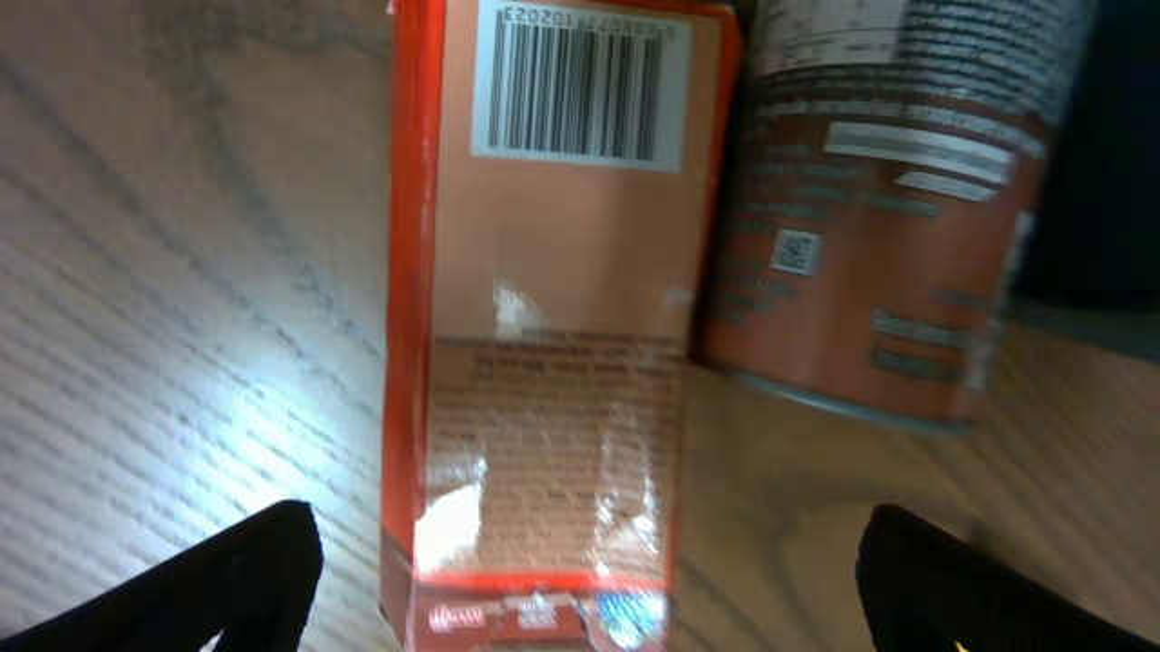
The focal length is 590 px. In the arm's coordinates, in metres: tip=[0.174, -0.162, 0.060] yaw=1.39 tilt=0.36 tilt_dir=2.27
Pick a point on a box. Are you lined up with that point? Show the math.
Box: pixel (562, 96)
Going straight down, the gripper lands at: (550, 468)
Offset right in the image ~ 0.003 m
Offset up in the image ~ 0.073 m
Image right, in the arm's axes = (cos(yaw), sin(yaw)) = (cos(1.39), sin(1.39)) = (0.180, 0.984)
Image up, in the arm's axes = (-sin(yaw), cos(yaw)) = (-0.984, 0.180)
Move = offset right * image right + offset up * image up = 0.003 * (0.180, 0.984) + 0.073 * (-0.984, 0.180) = (-0.071, 0.016) m
Target = tip + move = (0.174, -0.162) + (-0.071, 0.016) = (0.103, -0.146) m
Distance to move = sqrt((-0.071)**2 + 0.016**2) = 0.073 m
Lined up (within 0.02 m)? 0.073 >= 0.02, so no
